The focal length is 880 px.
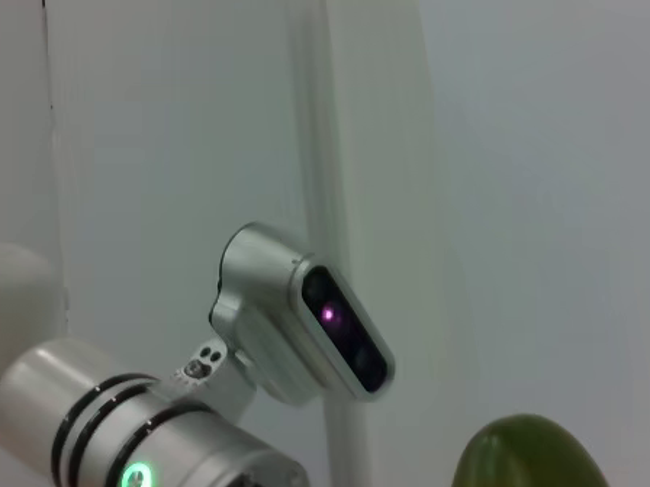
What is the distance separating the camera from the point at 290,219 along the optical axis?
1318 mm

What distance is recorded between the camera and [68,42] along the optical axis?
4.266 feet

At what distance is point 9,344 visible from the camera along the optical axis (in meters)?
0.405

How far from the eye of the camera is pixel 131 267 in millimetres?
1296

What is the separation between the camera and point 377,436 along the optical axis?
1166mm

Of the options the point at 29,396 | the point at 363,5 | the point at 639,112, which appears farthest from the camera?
the point at 363,5

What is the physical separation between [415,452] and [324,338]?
721mm

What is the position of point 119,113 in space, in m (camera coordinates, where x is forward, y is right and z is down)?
(1.301, -0.300, -0.190)

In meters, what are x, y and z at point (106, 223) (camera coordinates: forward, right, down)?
(1.298, -0.320, -0.029)

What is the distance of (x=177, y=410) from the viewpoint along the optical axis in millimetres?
342

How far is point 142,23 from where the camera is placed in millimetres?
1307

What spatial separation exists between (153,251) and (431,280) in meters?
0.506

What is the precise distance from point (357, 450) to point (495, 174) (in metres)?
0.580

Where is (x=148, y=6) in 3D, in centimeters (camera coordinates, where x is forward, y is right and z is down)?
(130.8, -25.8, -34.8)

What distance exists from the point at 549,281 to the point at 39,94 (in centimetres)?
87.8

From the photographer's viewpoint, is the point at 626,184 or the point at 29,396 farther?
the point at 626,184

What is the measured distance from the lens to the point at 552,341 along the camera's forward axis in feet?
2.426

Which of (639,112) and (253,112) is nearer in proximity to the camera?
(639,112)

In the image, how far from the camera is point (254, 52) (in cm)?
131.3

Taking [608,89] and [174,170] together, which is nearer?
[608,89]

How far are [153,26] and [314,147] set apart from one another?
0.963 ft

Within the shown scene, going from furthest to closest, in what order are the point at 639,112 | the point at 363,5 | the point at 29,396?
the point at 363,5 → the point at 639,112 → the point at 29,396

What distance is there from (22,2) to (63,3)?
0.201 ft
